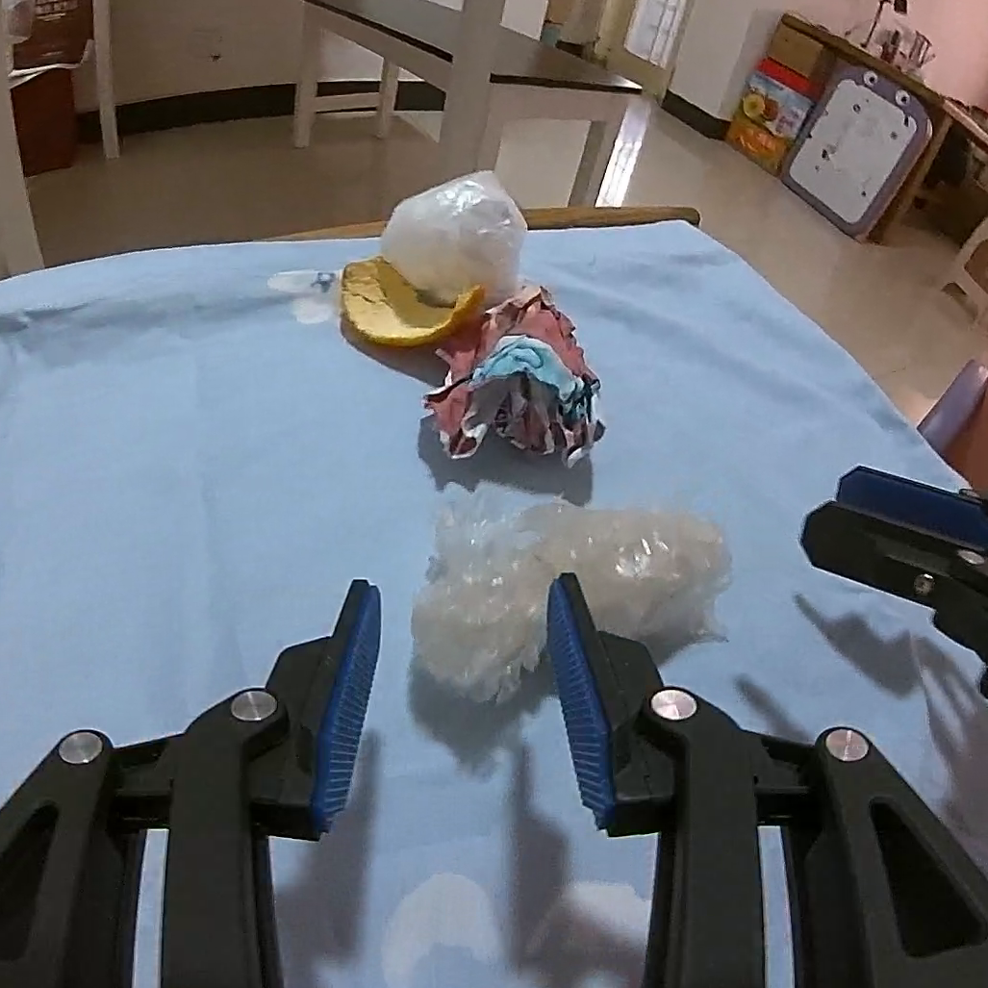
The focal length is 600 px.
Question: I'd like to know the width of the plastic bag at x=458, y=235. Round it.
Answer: I'd say 6 cm.

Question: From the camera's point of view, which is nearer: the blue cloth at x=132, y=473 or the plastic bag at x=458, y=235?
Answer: Looks like the blue cloth.

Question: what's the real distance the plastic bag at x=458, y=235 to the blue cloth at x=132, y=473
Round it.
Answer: About 16 cm, straight-line.

